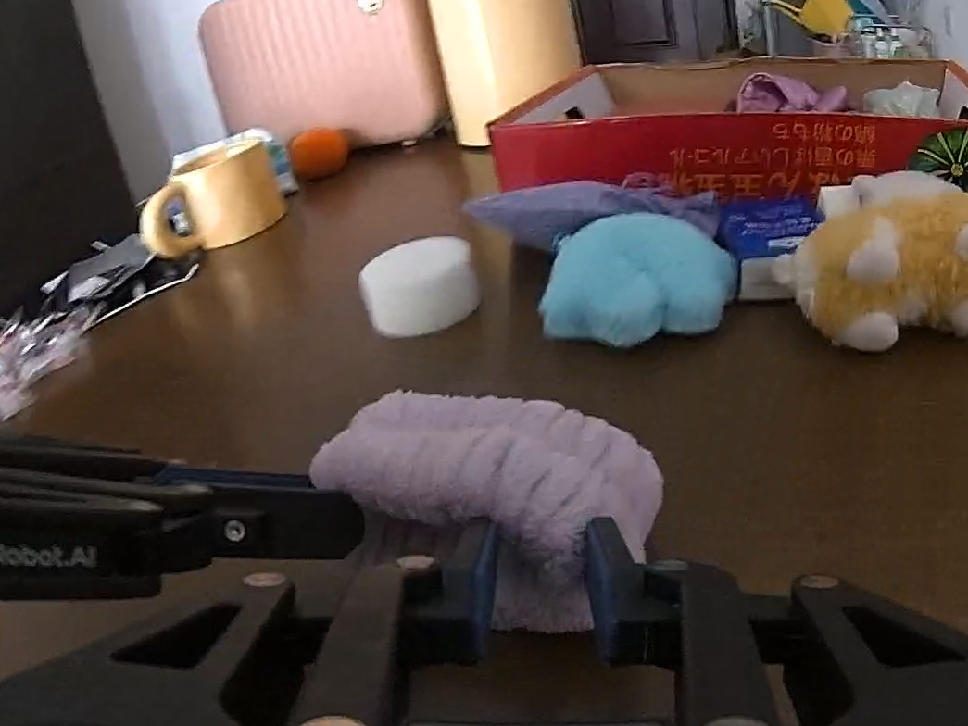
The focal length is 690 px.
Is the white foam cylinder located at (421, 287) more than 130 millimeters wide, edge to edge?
No.
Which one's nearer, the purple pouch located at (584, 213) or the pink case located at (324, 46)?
purple pouch
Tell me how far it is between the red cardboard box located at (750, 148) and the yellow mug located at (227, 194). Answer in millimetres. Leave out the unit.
437
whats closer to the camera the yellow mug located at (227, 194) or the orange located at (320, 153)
yellow mug
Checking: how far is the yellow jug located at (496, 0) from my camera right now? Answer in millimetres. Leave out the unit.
579
